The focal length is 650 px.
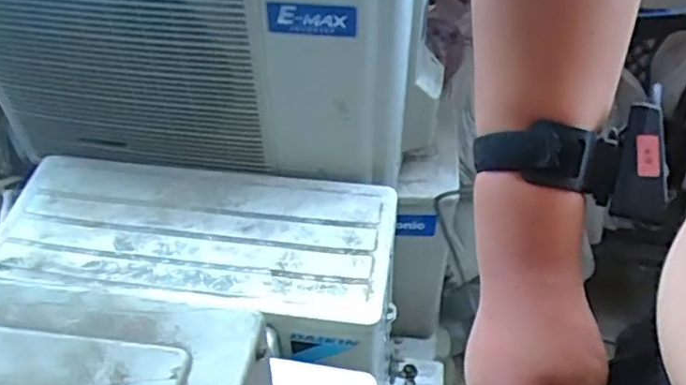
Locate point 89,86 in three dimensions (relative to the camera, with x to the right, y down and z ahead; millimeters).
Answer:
(-433, -181, 1099)

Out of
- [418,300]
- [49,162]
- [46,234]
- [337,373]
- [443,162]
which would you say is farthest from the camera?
[418,300]

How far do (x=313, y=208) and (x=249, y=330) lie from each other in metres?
0.700

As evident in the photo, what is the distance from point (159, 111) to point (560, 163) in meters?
0.874

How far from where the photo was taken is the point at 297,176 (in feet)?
3.726

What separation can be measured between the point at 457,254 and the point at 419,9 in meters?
0.685

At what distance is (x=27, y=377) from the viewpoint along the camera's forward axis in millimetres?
368

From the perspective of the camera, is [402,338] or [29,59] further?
[402,338]

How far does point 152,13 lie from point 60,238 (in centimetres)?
40.0

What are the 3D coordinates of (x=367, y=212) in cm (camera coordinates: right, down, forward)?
(4.1, 3.3, 108.3)

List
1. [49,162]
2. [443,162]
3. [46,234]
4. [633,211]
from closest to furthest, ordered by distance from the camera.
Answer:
[633,211] < [46,234] < [49,162] < [443,162]

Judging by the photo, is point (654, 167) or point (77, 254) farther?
point (77, 254)

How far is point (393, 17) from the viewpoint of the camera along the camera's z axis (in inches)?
37.05

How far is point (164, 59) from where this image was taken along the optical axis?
1.052 metres

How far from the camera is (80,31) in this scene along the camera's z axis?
1.025 metres

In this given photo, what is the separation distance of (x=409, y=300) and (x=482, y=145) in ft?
3.584

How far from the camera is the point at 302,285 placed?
0.993m

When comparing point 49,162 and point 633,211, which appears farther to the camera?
point 49,162

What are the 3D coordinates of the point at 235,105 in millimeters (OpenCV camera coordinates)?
(-177, -144, 1069)

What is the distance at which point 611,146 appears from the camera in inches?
15.26

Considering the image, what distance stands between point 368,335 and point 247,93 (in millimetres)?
429

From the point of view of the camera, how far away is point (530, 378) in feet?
1.185

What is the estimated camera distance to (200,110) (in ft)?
3.581
